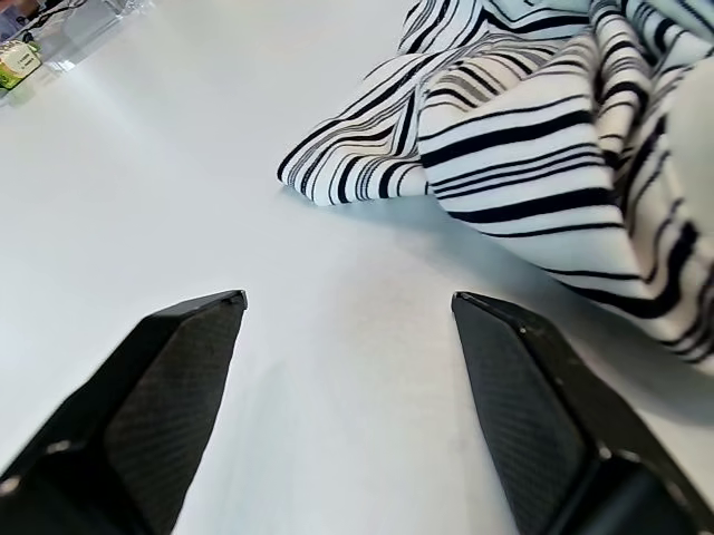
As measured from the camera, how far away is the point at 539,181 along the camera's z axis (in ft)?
0.272

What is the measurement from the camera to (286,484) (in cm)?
10.1

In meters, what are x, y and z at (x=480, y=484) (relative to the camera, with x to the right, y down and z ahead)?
(0.030, 0.049, 0.084)

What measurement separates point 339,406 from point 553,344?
2.71 inches

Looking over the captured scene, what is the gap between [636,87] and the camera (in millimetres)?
90

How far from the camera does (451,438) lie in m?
0.091

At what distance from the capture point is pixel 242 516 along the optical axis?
0.100m

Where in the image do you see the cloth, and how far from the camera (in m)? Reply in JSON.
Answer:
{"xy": [537, 123], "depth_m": 0.082}

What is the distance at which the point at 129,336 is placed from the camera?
65 millimetres

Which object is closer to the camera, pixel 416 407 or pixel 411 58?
pixel 416 407

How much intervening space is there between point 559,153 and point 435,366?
0.066 metres

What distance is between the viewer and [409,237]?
13.4 centimetres

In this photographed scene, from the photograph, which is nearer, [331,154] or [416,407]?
[416,407]

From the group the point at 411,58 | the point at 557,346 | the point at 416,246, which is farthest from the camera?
the point at 411,58

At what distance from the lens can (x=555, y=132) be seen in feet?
0.262

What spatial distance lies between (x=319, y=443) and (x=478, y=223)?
0.269ft

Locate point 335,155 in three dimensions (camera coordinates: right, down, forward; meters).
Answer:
(-0.011, -0.061, 0.160)

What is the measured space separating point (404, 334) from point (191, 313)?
0.067 metres
